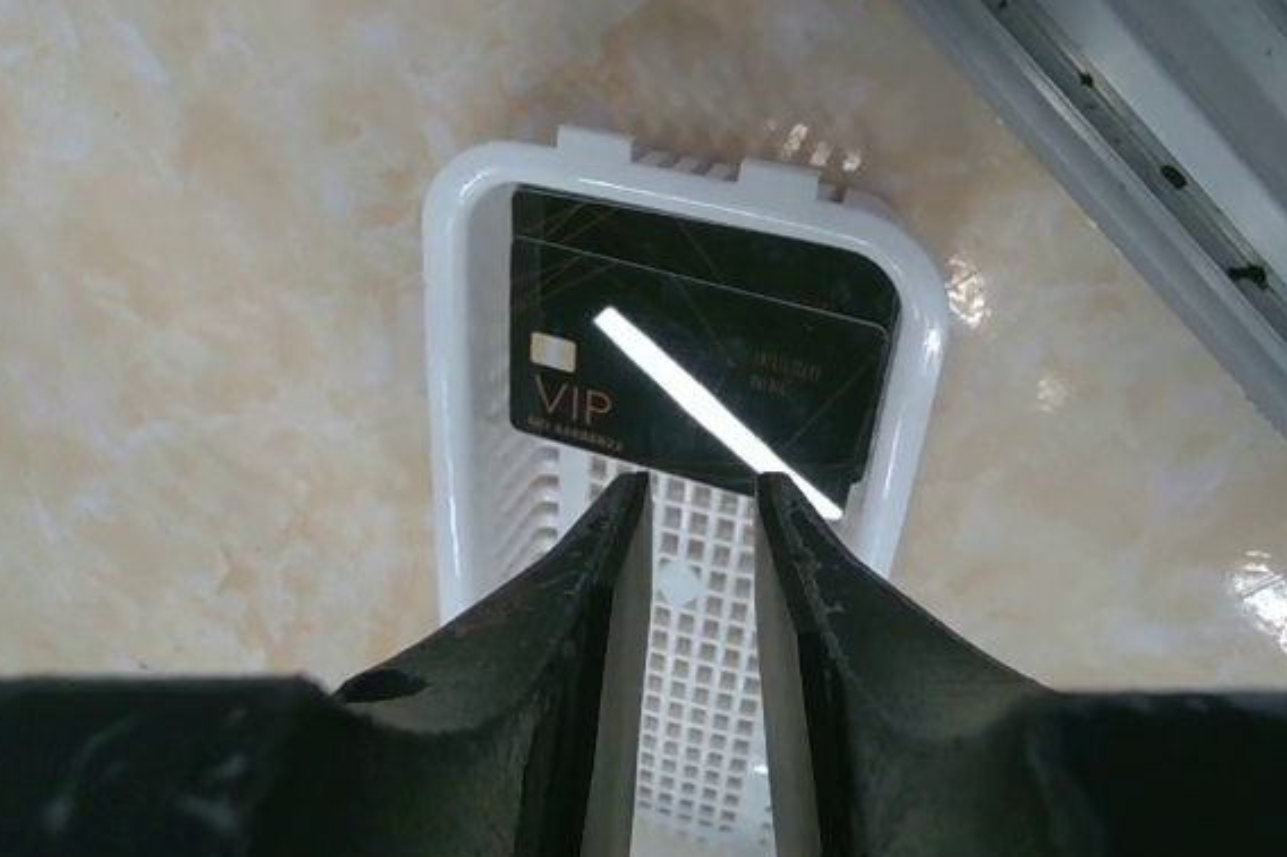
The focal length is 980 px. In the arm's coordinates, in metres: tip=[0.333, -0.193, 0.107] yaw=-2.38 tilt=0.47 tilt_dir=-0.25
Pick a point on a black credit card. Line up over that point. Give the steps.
Black credit card: pixel (778, 354)
Going straight down, the gripper lands at: (792, 305)
Offset right in the picture ≈ -0.003 m
Offset up in the picture ≈ -0.012 m
Picture right, in the arm's axes = (cos(yaw), sin(yaw)) = (cos(-2.38), sin(-2.38)) = (-0.724, -0.690)
Picture up, in the arm's axes = (-sin(yaw), cos(yaw)) = (0.690, -0.724)
Move = offset right · picture right + offset up · picture up = -0.003 · (-0.724, -0.690) + (-0.012) · (0.690, -0.724) = (-0.006, 0.011) m
Goal = tip + move = (0.333, -0.193) + (-0.006, 0.011) = (0.327, -0.182) m
Length of the move = √((-0.006)² + 0.011²) = 0.013 m
Lined up before moving (within 0.02 m)? 0.013 < 0.02, so yes
